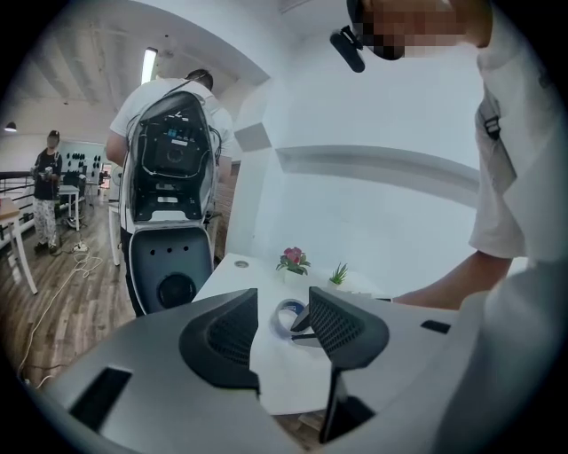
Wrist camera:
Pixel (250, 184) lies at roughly 110.0 centimeters from the camera.
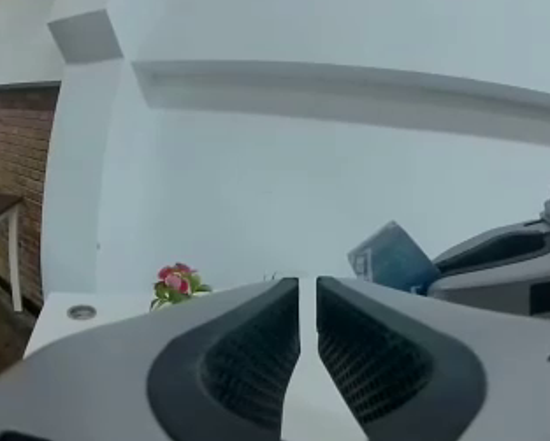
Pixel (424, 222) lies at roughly 86.6 centimeters from the camera.
